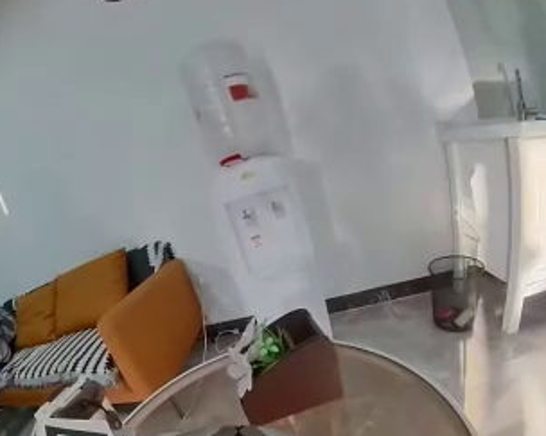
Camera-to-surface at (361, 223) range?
131 centimeters
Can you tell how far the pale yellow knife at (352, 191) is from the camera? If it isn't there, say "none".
none
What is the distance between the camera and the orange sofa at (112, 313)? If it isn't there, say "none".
79 centimeters
